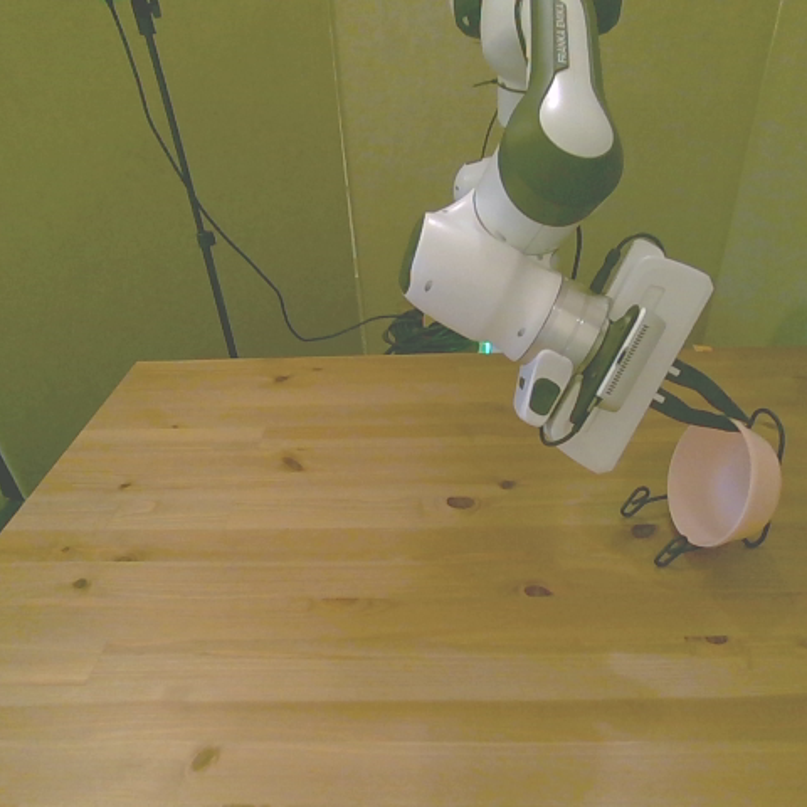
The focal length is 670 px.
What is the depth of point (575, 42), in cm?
55.5
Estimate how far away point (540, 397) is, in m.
0.572
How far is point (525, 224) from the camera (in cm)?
54.8
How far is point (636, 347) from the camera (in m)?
0.579
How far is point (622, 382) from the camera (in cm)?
58.4
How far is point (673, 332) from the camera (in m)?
0.577
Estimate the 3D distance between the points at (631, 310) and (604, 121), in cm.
15.5
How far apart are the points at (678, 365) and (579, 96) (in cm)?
24.1
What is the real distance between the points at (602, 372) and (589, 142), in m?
0.193
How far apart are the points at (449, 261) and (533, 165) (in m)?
0.098
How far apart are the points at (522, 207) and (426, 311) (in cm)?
11.7
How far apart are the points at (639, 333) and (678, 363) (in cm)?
4.7
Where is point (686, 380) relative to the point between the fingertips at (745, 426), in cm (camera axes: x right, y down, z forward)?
-6.1, -4.1, -1.8
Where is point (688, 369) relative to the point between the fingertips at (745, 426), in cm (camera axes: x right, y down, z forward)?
-6.0, -5.1, -2.0
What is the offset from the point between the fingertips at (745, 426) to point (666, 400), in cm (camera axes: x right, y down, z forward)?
-7.8, -2.3, -1.5
